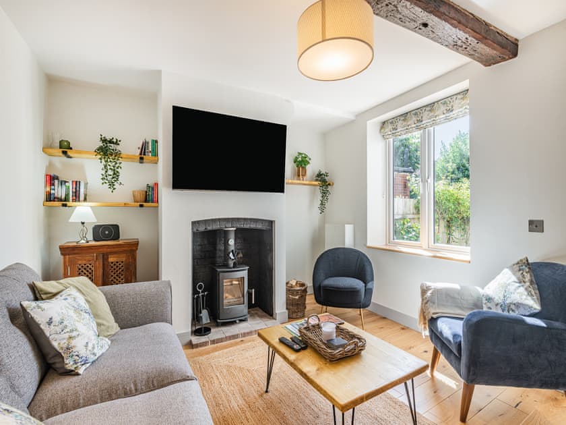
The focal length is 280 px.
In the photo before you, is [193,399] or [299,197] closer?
[193,399]

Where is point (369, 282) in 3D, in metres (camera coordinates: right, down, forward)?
(0.94, 0.76, 3.03)

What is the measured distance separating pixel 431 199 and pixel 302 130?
2063 mm

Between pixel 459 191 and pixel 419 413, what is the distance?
2.02 meters

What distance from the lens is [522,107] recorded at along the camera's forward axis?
2.15m

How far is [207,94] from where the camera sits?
111 inches

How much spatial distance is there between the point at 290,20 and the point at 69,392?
2419 millimetres

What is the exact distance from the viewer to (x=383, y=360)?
5.04 feet

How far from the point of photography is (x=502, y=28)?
202cm

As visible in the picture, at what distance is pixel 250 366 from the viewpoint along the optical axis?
2.27m

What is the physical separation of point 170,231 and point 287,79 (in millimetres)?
1877

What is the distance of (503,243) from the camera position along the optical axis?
7.38ft

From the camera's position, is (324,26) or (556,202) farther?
(556,202)

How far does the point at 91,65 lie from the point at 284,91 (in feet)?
6.02

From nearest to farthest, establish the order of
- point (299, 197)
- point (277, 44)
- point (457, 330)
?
point (457, 330), point (277, 44), point (299, 197)

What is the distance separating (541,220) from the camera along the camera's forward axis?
2.04 meters

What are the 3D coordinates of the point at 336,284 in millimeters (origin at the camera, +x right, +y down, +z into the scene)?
(565, 757, 2951)

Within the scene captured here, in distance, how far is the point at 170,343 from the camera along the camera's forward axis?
1.66 m

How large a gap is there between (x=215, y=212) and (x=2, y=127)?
1653 mm

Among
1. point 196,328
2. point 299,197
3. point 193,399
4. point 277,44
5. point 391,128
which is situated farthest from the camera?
point 299,197

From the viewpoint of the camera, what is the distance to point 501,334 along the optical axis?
1561mm

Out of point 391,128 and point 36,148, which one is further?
point 391,128

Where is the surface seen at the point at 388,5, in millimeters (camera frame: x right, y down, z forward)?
(598, -1175, 1586)
